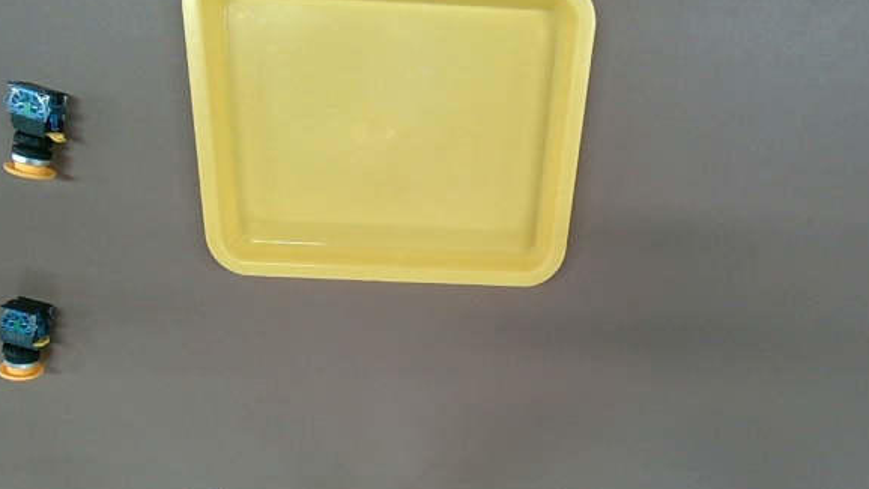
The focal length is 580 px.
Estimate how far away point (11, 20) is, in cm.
49.3
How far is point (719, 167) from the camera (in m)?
0.543
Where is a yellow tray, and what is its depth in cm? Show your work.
Position in the image: (390, 113)
Edge pixels: (194, 113), (578, 132)
Size in the image = √((578 - 194)² + (132 - 113)²) = 384 px
Physical size ≈ 33.3 cm
Distance from the camera = focal length · physical size / size in the image = 580 · 33.3 / 384 = 50.3 cm
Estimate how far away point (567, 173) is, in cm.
52.3
